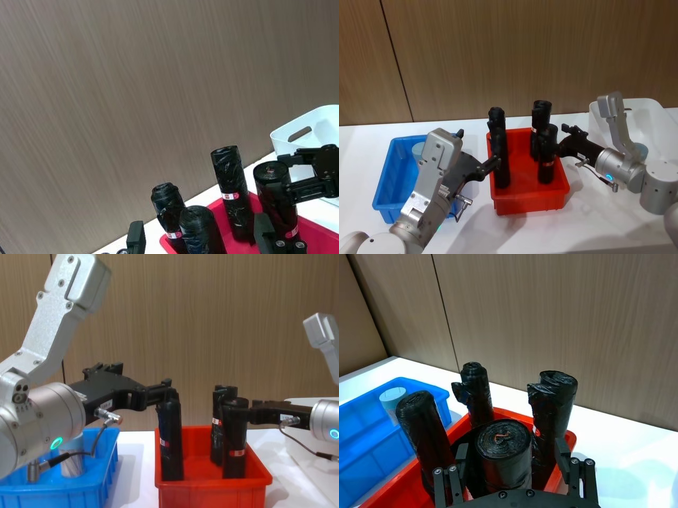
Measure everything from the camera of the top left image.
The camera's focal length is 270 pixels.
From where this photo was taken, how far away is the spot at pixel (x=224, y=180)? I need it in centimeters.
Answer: 42.1 centimeters
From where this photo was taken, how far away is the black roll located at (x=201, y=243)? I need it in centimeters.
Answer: 28.7 centimeters
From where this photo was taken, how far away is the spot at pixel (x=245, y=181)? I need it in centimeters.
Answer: 43.6 centimeters
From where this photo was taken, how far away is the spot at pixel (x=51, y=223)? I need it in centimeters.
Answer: 52.0 centimeters
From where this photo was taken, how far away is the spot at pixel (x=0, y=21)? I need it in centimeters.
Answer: 45.1 centimeters
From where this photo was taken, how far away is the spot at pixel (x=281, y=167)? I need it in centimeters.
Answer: 33.0 centimeters
